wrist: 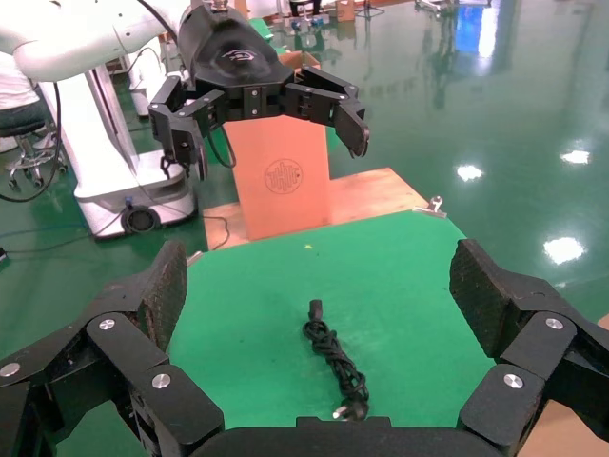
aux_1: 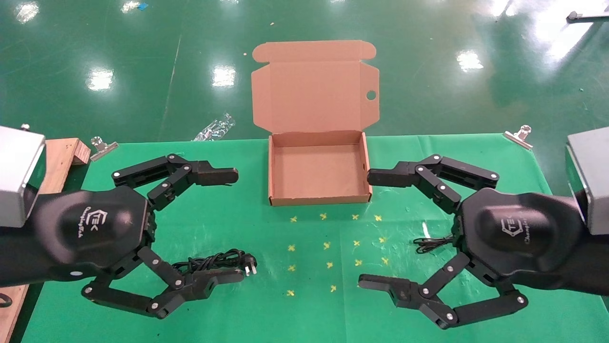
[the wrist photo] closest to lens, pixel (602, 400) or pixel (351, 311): pixel (602, 400)
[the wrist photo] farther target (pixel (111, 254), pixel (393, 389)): pixel (111, 254)
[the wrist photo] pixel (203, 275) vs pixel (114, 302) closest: pixel (114, 302)
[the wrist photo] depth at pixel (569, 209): 0.914 metres
